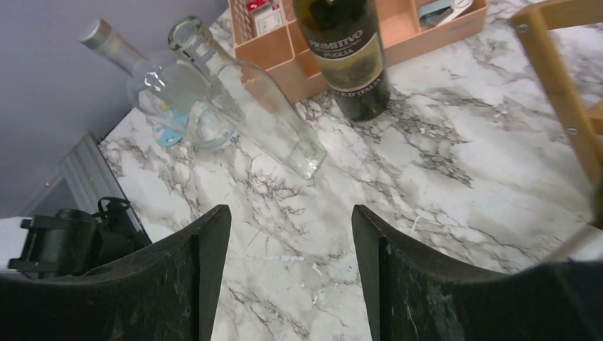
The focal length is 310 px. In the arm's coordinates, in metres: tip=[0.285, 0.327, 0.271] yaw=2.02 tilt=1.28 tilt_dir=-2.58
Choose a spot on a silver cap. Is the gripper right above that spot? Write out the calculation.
Silver cap: at (97, 33)
Going straight down, the gripper lands at: (370, 263)
Offset right in the picture: about -0.218 m
Offset up in the picture: about 0.205 m
Picture right, in the arm's axes = (cos(yaw), sin(yaw)) = (cos(2.02), sin(2.02)) = (-0.434, 0.901)
Picture up, in the arm's axes = (-sin(yaw), cos(yaw)) = (-0.901, -0.434)
Move = offset right * picture right + offset up * picture up = -0.218 * (-0.434, 0.901) + 0.205 * (-0.901, -0.434) = (-0.090, -0.285) m
Goal = tip + move = (0.285, 0.327) + (-0.090, -0.285) = (0.195, 0.042) m
Distance to move = sqrt((-0.090)^2 + (-0.285)^2) = 0.299 m
Lined up (within 0.02 m)? 0.299 >= 0.02, so no
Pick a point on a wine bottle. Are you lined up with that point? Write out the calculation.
Wine bottle: at (249, 106)
Going straight down, the gripper lands at: (370, 263)
Offset right in the picture: about -0.070 m
Offset up in the picture: about 0.120 m
Picture right, in the arm's axes = (cos(yaw), sin(yaw)) = (cos(2.02), sin(2.02)) = (-0.434, 0.901)
Picture up, in the arm's axes = (-sin(yaw), cos(yaw)) = (-0.901, -0.434)
Move = offset right * picture right + offset up * picture up = -0.070 * (-0.434, 0.901) + 0.120 * (-0.901, -0.434) = (-0.078, -0.115) m
Goal = tip + move = (0.285, 0.327) + (-0.078, -0.115) = (0.207, 0.212) m
Distance to move = sqrt((-0.078)^2 + (-0.115)^2) = 0.139 m
Lined up (within 0.02 m)? 0.139 >= 0.02, so no
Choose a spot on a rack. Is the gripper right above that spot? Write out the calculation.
Rack: at (559, 87)
Going straight down, the gripper lands at: (370, 263)
Offset right in the picture: about 0.182 m
Offset up in the picture: about 0.119 m
Picture right, in the arm's axes = (cos(yaw), sin(yaw)) = (cos(2.02), sin(2.02)) = (-0.434, 0.901)
Picture up, in the arm's axes = (-sin(yaw), cos(yaw)) = (-0.901, -0.434)
Move = offset right * picture right + offset up * picture up = 0.182 * (-0.434, 0.901) + 0.119 * (-0.901, -0.434) = (-0.186, 0.112) m
Goal = tip + move = (0.285, 0.327) + (-0.186, 0.112) = (0.099, 0.439) m
Distance to move = sqrt((-0.186)^2 + 0.112^2) = 0.217 m
Lined up (within 0.02 m)? 0.217 >= 0.02, so no
